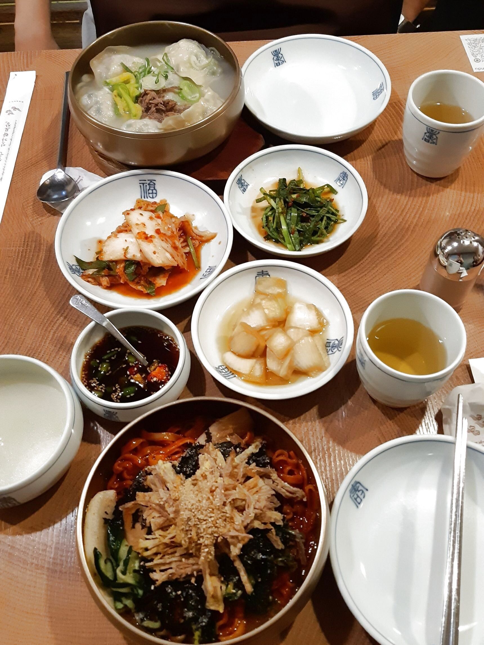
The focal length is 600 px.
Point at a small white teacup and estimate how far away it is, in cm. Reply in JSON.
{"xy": [399, 381], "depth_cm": 42.8}
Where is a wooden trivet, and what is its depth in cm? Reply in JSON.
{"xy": [206, 162], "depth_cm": 59.4}
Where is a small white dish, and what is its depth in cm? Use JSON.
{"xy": [110, 216], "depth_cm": 58.1}
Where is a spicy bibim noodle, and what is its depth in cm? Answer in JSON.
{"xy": [204, 530], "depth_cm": 38.6}
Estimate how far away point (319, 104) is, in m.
0.642
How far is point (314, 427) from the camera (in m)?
0.474
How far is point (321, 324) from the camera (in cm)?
50.2
